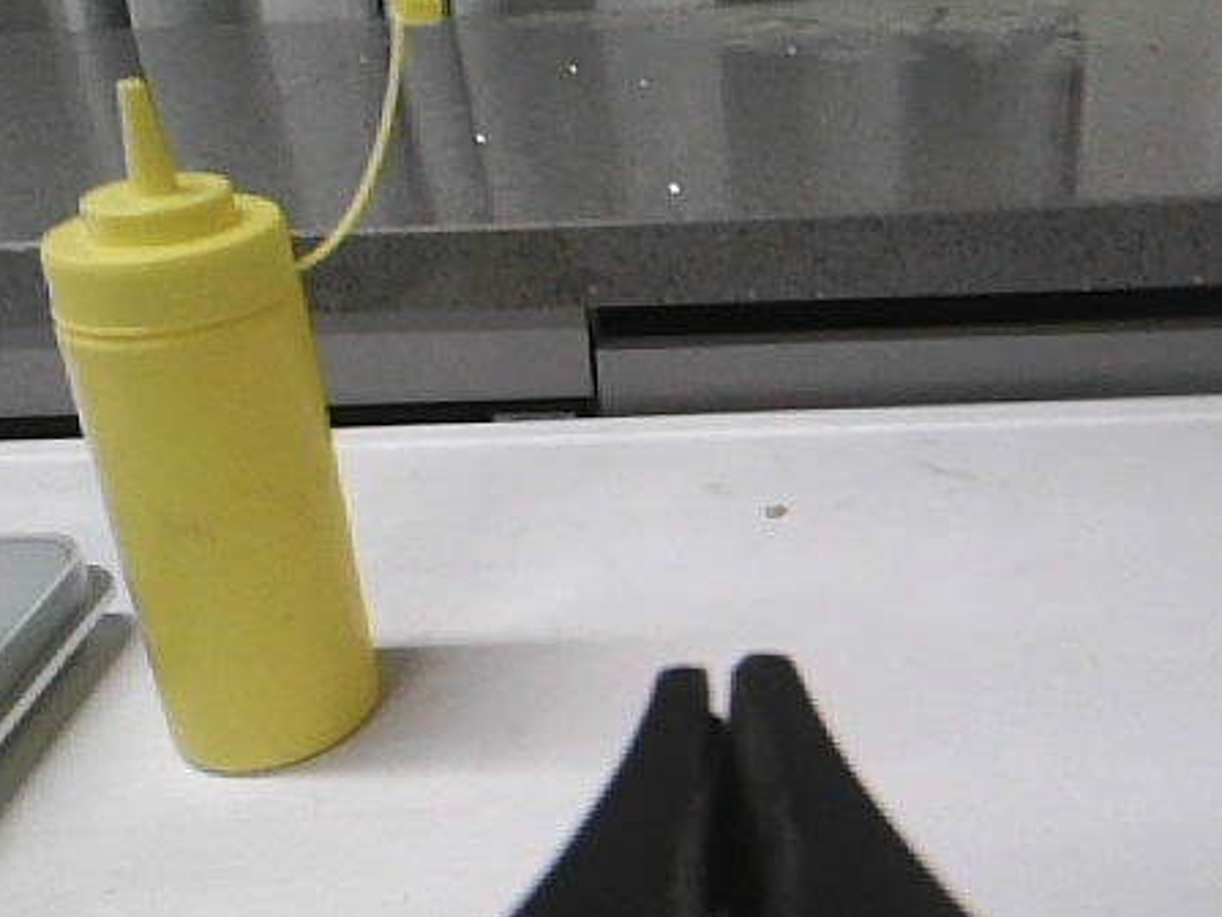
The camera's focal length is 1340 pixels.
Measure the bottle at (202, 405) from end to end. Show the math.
Actual size: about 18.8 cm
Edge pixels: (122, 83), (291, 758)
Size in pixels = sqrt((291 - 122)^2 + (758 - 83)^2) = 696 px
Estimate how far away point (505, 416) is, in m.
0.630
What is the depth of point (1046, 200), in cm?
56.2
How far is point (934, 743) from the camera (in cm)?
39.7
